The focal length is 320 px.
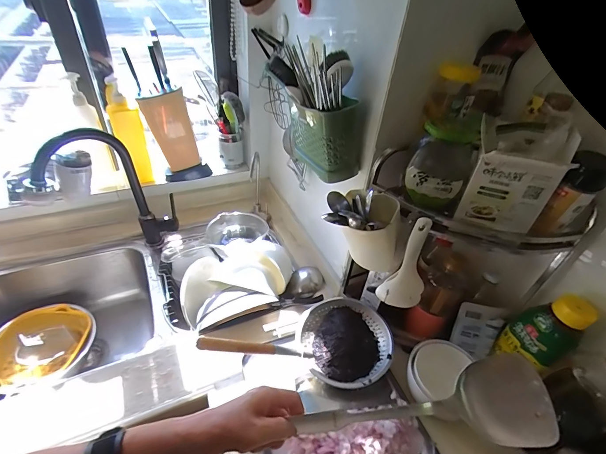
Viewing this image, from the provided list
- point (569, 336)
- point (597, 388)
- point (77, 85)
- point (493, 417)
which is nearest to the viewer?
point (493, 417)

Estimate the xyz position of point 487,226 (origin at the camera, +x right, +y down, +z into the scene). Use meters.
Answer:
(0.284, -0.002, 0.496)

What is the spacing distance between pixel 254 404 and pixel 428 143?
42.1cm

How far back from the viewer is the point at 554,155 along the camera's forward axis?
0.422m

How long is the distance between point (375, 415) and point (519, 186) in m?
0.359

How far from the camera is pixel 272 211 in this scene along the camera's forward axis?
38.96 inches

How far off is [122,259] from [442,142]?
33.41 inches

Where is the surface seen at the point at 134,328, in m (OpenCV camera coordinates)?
(-0.461, 0.276, 0.890)

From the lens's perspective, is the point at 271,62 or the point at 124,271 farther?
the point at 124,271

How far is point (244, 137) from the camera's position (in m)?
0.999

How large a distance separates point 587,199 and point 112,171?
107.4 cm

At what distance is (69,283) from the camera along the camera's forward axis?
34.83 inches

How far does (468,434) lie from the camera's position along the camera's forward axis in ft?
1.849

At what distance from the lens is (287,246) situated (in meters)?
0.947

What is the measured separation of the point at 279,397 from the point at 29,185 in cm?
60.7

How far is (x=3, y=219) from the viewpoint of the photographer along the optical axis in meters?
0.827

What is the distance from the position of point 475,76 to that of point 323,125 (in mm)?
248

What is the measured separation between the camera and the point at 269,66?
543 mm

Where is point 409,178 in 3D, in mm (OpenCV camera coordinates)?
(165, -76, 498)

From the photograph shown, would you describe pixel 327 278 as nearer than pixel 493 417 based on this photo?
No

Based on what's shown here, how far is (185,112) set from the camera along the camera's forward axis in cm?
99.5

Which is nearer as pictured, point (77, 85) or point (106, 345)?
point (77, 85)

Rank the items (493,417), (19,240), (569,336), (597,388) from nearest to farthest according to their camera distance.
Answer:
(493,417) → (597,388) → (569,336) → (19,240)
